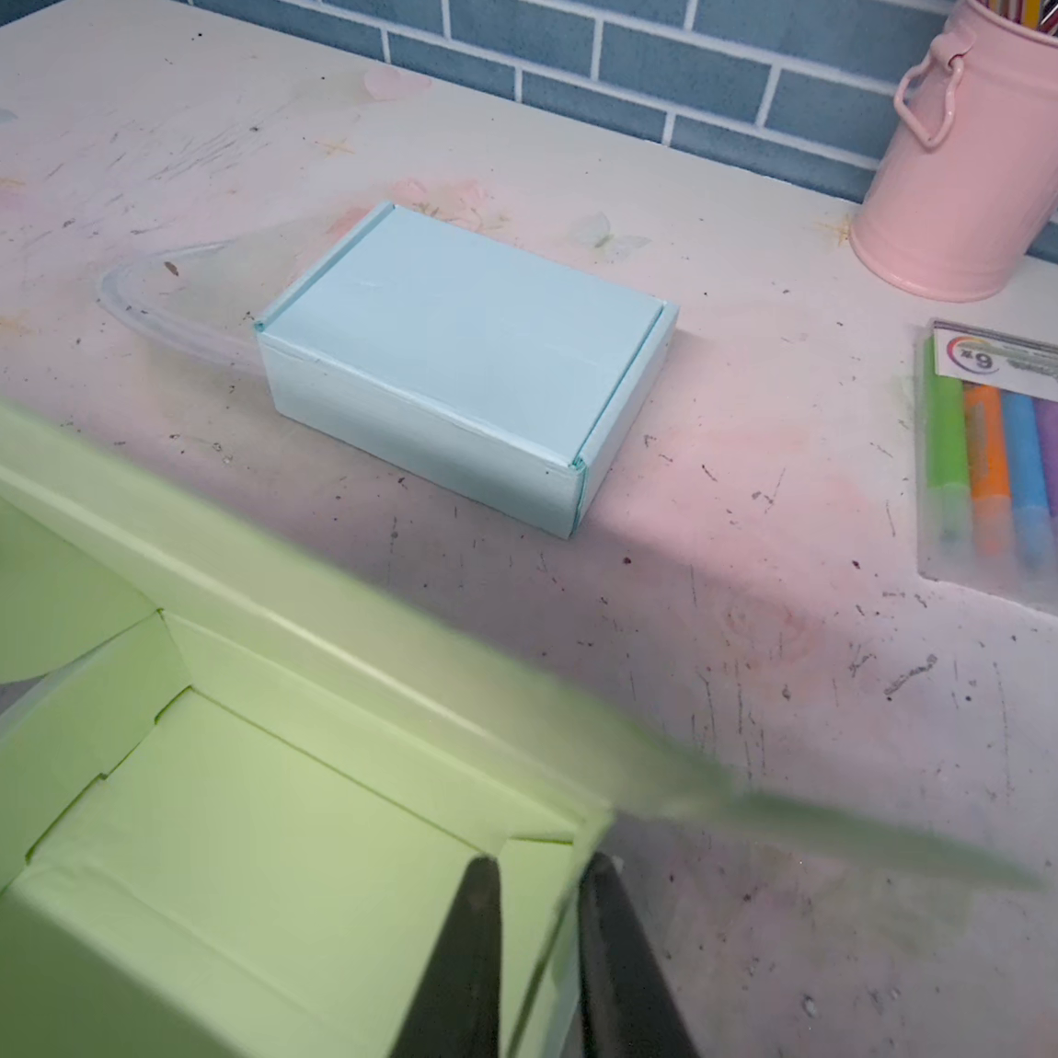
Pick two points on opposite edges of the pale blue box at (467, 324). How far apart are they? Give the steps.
Physical size ≈ 11.1 cm
Edges: (405, 468), (503, 245)
Apparent size = √((503 − 405)² + (468 − 245)²) = 244 px
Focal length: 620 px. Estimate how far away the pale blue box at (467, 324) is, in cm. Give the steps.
Distance from the camera = focal length × physical size ÷ apparent size = 620 × 11.1 ÷ 244 = 28.2 cm
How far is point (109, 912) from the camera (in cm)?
17.7
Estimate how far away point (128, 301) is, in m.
0.332
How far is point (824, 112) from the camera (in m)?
0.413
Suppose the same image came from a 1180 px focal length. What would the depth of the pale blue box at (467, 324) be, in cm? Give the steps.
Distance from the camera = focal length × physical size ÷ apparent size = 1180 × 11.1 ÷ 244 = 53.7 cm
